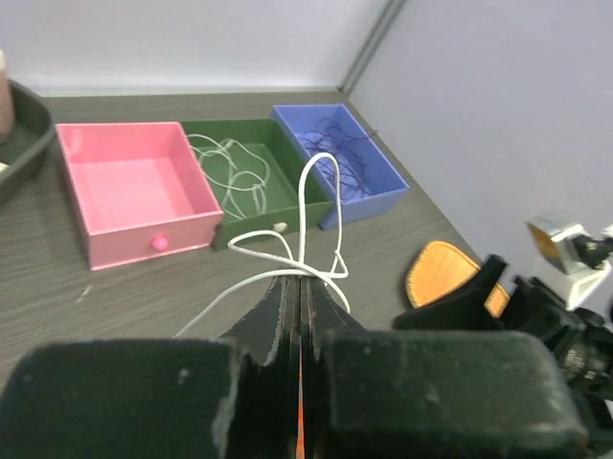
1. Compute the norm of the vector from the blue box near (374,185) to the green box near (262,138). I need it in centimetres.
around 22.8cm
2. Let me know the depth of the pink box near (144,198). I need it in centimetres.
around 51.4cm
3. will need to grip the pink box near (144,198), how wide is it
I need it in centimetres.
around 15.2cm
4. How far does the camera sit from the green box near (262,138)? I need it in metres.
around 0.671m
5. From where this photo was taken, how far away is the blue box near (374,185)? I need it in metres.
around 0.723m
